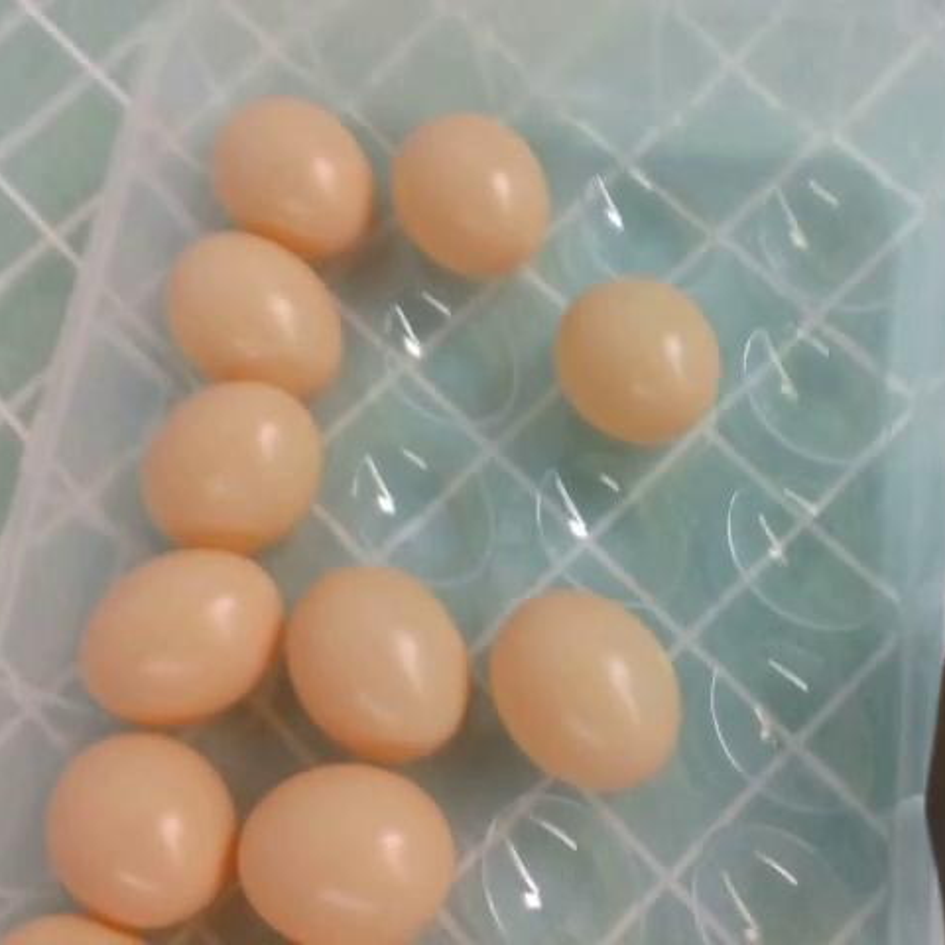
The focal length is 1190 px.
> Quick one: is the egg at pixel x=585, y=690 under 2 cm wide?
no
> Camera-to-egg at pixel x=585, y=690 range in cm? Use a full sentence.
The egg at pixel x=585, y=690 appears at a camera distance of 28.9 cm.
